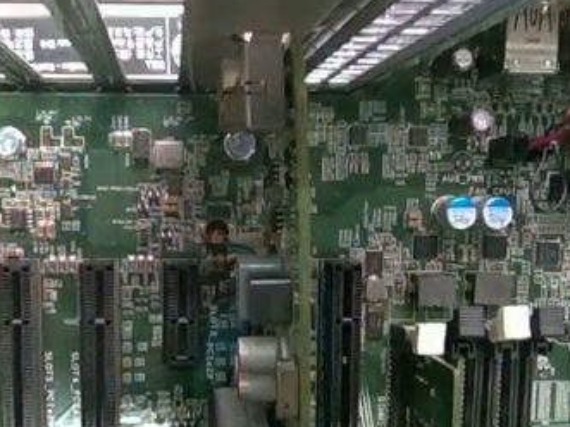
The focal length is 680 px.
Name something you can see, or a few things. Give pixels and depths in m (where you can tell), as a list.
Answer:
- green motherboard (85,171): 0.168 m
- gpu (262,341)

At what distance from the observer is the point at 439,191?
0.604 feet

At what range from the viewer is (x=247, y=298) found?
11.9cm

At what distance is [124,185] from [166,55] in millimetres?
44

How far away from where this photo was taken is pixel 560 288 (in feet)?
0.62

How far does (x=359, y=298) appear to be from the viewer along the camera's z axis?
0.565 feet

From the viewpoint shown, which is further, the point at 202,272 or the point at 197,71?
the point at 202,272

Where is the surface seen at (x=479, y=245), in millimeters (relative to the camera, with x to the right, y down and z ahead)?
(51, 9, 186)

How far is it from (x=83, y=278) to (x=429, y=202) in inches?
3.62

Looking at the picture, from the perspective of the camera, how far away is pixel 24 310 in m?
0.16

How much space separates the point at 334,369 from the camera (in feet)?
0.56

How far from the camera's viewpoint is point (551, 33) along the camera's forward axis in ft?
0.56

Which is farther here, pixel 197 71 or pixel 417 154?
pixel 417 154

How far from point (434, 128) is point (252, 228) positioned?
0.178ft

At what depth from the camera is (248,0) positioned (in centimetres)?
9.7

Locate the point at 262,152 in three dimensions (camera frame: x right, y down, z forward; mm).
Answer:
(-6, -16, 177)

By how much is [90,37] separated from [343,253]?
0.294 feet
